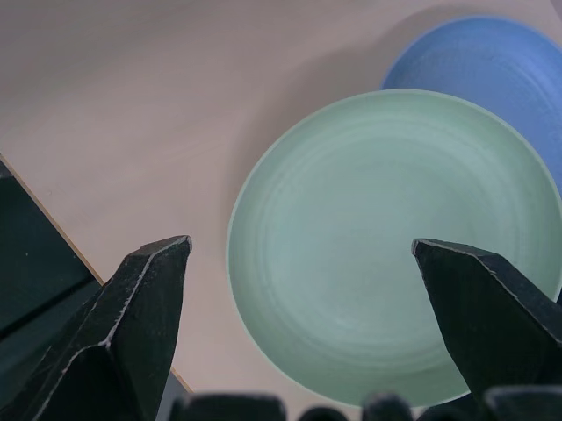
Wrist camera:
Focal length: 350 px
Question: Please give distance of the point at <234, 29> from the green plate at <394, 246>. (Unit: inches)
Answer: About 7.2 in.

Question: Please report the distance between the lens and the green plate at <394, 246>. (Unit: inches)
Answer: Somewhere near 9.3 in.

Question: Between the point at <154, 166> and the point at <550, 199>, what's the distance? (Unit: inches)
Answer: Roughly 9.6 in in a straight line.

Question: In this picture, how far from the camera is the point at <154, 166>? (Unit: inches)
Answer: Its depth is about 8.7 in.

Question: How far is the point at <450, 288> from where the picture was taken? (Unit: inches)
Answer: 3.4 in or so.

